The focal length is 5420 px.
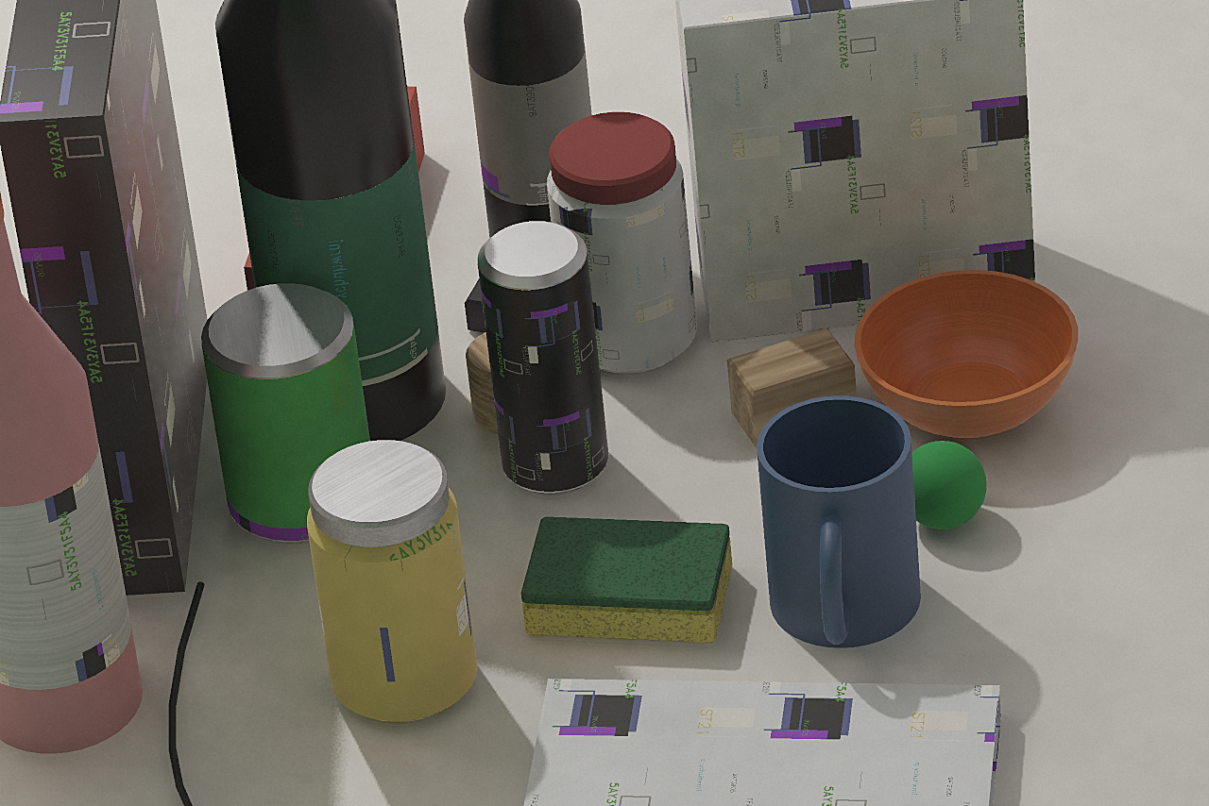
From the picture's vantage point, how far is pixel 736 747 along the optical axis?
8.148 ft

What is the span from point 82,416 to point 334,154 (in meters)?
0.219

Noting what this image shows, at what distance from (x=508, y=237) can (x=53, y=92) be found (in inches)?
10.01

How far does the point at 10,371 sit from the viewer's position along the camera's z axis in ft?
7.965

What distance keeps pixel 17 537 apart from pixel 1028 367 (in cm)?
54.0

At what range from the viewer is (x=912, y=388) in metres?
2.706

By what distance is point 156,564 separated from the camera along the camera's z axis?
2624mm

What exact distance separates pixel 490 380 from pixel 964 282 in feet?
0.799

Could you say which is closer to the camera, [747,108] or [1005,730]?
[1005,730]

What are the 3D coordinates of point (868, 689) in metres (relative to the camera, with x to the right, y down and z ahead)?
(0.122, 0.133, 2.507)

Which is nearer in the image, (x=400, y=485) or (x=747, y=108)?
(x=400, y=485)

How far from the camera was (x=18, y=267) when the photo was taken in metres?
2.860

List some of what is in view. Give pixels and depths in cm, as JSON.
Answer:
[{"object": "jar", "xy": [628, 234], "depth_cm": 268.3}]

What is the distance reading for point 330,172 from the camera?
2.607m

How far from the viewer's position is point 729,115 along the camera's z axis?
8.769 feet

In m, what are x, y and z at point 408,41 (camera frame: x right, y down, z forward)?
(-0.108, -0.200, 2.997)

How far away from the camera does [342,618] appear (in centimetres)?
250.9

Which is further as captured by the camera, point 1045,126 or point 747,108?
point 1045,126
